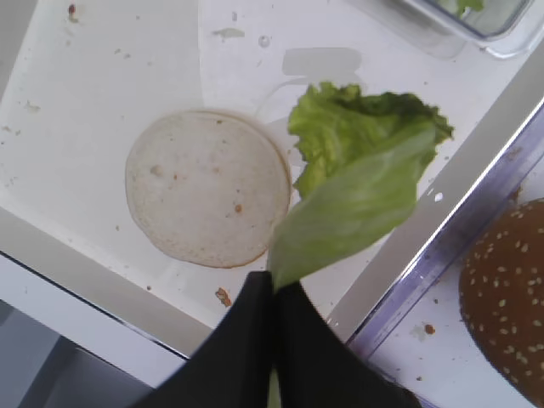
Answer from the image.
depth of point [247, 121]
Tell me briefly.
Answer:
Close to 9.1in.
depth of point [63, 173]
Tell me briefly.
Answer:
Close to 10.0in.
depth of point [48, 132]
Tell me briefly.
Answer:
Close to 9.7in.
depth of point [237, 95]
Tell me briefly.
Answer:
Close to 8.9in.
depth of point [232, 277]
Tell me briefly.
Answer:
Close to 10.3in.
depth of point [336, 280]
Tell me briefly.
Answer:
Close to 10.0in.
Could you estimate how far point [4, 131] is from the camera? Tell me briefly.
Answer:
Maybe 9.9in.
